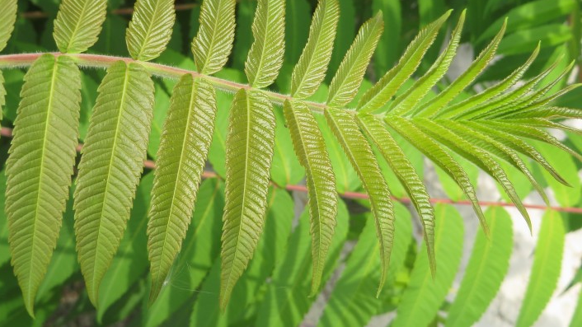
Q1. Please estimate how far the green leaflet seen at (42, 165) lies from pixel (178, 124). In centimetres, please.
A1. 5.1 centimetres

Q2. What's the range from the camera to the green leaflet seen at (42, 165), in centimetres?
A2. 29.3 centimetres

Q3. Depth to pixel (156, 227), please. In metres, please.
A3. 0.292 metres

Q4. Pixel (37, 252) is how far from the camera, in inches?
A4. 11.5 inches

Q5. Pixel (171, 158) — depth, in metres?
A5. 0.297 metres

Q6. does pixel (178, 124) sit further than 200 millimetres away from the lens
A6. yes

